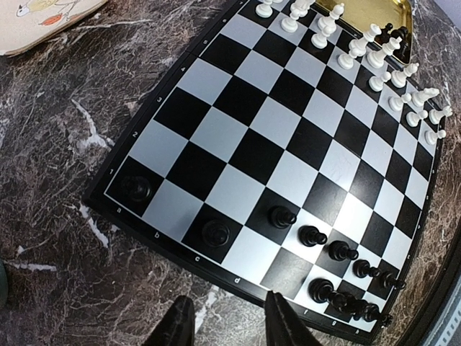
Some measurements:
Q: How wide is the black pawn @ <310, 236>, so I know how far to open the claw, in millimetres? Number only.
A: 14
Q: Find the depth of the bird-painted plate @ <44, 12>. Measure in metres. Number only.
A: 0.181
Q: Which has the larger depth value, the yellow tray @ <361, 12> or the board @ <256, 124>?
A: yellow tray
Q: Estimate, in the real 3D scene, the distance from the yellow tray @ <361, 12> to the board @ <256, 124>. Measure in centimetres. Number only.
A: 23.9
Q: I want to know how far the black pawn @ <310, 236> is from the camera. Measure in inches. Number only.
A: 6.4
